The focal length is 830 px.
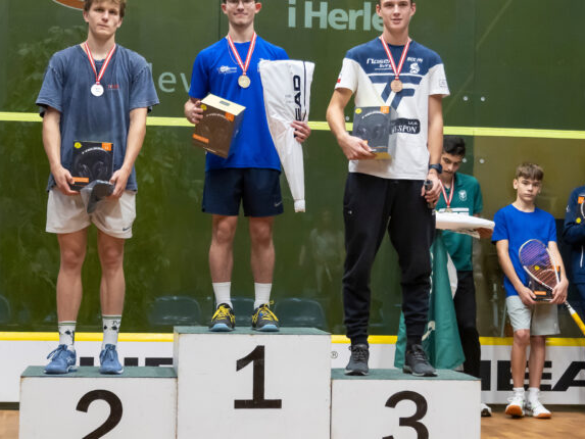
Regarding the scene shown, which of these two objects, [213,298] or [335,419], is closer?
[335,419]

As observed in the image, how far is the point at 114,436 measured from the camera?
11.4ft

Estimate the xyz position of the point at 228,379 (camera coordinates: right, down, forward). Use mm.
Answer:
(-277, 689, 3581)

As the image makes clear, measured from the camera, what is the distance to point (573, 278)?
5692 millimetres

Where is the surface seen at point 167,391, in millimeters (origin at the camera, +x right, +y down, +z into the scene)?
(-531, 733, 3537)

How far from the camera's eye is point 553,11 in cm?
579

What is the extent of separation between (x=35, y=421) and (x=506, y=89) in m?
3.86

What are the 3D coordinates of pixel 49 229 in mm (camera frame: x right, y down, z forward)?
(-1071, 43, 3647)

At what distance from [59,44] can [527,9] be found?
125 inches

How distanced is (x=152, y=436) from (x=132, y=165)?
3.83ft

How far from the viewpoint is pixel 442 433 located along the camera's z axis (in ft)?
11.9

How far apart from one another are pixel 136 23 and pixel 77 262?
7.41 feet

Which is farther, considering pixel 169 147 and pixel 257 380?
pixel 169 147

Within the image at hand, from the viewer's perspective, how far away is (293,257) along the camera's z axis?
550cm

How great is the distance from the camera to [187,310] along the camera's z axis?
5382 millimetres

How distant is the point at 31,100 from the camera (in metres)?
5.30

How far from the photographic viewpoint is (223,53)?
396cm

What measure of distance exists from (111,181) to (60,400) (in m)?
0.94

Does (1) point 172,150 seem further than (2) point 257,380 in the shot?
Yes

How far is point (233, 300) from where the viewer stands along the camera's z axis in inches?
213

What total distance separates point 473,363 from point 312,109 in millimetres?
1941
